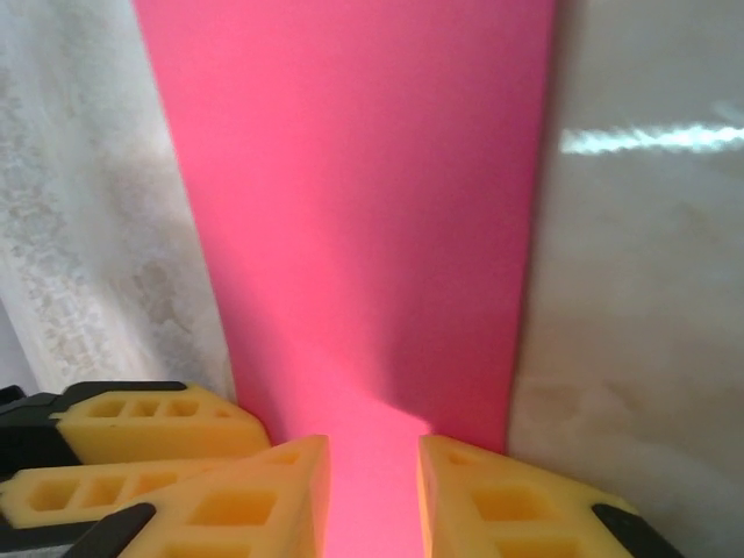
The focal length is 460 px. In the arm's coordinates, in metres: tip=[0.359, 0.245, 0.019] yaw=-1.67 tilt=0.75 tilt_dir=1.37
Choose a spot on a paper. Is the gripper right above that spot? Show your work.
Paper: pixel (362, 198)
Spot straight below the gripper: (399, 437)
Offset right in the picture ≈ -0.012 m
Offset up in the picture ≈ 0.050 m
Picture right, in the arm's axes = (cos(yaw), sin(yaw)) = (cos(-1.67), sin(-1.67)) = (-0.099, -0.995)
Picture up, in the arm's axes = (-sin(yaw), cos(yaw)) = (0.995, -0.099)
Move = offset right × picture right + offset up × picture up = -0.012 × (-0.099, -0.995) + 0.050 × (0.995, -0.099) = (0.051, 0.007) m
Target = tip + move = (0.359, 0.245) + (0.051, 0.007) = (0.410, 0.252) m
Distance to move = √(0.051² + 0.007²) = 0.051 m
Lined up (within 0.02 m)? 0.051 ≥ 0.02, so no
